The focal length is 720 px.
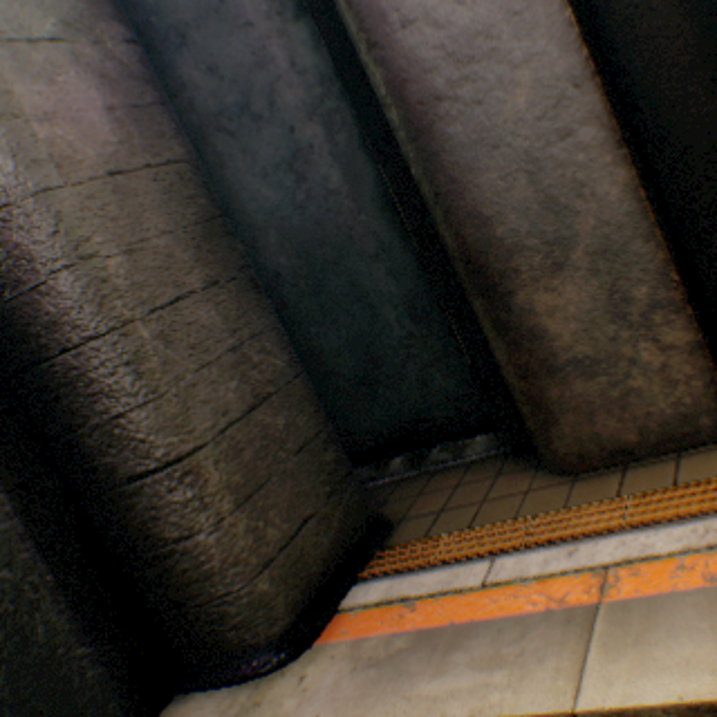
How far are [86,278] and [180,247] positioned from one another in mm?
670

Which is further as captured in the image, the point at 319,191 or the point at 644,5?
the point at 319,191

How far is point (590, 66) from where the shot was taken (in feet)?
11.9

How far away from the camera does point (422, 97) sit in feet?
13.6

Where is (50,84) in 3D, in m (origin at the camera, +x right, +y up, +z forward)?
(-1.65, 1.53, 4.11)

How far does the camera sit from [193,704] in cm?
447

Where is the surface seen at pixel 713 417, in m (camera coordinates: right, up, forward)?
(2.13, -0.35, 4.06)

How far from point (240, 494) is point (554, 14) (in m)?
3.23

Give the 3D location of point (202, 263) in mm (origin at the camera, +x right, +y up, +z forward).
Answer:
(-934, 618, 4648)

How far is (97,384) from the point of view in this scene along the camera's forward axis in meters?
4.15

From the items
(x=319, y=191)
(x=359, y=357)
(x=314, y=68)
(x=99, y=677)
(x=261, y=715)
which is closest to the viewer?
(x=261, y=715)

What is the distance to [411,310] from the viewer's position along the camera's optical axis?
5.74 m

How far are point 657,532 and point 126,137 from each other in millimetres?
3756

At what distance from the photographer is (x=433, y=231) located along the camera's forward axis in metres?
5.00

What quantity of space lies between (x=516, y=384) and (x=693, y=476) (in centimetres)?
125

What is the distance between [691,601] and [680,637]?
0.21 meters

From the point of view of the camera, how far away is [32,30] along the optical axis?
4.11 metres

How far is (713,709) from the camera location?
259 cm

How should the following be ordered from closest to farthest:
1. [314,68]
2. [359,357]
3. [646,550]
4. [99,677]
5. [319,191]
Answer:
[646,550] < [99,677] < [314,68] < [319,191] < [359,357]

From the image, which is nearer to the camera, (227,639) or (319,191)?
(227,639)

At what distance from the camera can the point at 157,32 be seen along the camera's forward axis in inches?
230

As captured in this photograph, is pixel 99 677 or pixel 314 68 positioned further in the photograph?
pixel 314 68

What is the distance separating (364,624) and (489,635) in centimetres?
94
